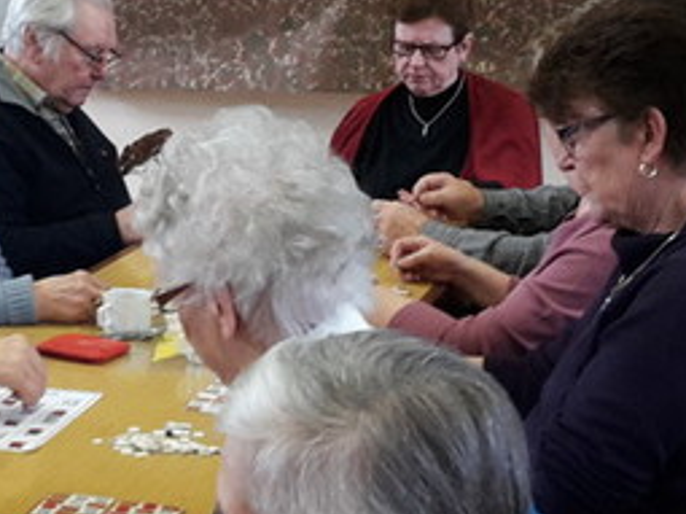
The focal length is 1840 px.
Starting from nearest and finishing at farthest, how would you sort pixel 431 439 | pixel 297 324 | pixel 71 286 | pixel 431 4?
pixel 431 439, pixel 297 324, pixel 71 286, pixel 431 4

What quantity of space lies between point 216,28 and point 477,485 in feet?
14.5

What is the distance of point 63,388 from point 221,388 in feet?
0.81

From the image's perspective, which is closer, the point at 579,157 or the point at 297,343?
the point at 297,343

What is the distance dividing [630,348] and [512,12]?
3365 millimetres

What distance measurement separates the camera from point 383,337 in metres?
1.54

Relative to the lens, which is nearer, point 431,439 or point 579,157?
point 431,439

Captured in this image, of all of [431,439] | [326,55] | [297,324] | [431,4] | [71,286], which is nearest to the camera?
[431,439]

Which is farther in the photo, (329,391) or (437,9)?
(437,9)

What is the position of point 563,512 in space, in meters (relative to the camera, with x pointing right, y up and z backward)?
(0.27, -0.31, -2.32)

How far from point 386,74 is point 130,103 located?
875 mm

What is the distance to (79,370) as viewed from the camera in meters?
2.95

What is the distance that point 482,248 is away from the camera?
3929 millimetres

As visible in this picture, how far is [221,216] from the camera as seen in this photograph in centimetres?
229

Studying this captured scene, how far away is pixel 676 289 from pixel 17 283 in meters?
1.37

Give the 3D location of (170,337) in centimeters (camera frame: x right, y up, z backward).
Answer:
(-29, -14, -312)

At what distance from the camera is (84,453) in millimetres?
2497

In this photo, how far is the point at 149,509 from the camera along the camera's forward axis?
227 centimetres

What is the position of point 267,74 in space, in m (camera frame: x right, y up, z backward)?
(-0.23, 0.57, -5.72)

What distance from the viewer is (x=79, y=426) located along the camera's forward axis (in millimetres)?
2620

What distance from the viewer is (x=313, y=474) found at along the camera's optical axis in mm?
1413

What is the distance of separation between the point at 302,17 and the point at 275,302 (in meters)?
3.50

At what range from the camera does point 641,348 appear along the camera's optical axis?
7.40 feet
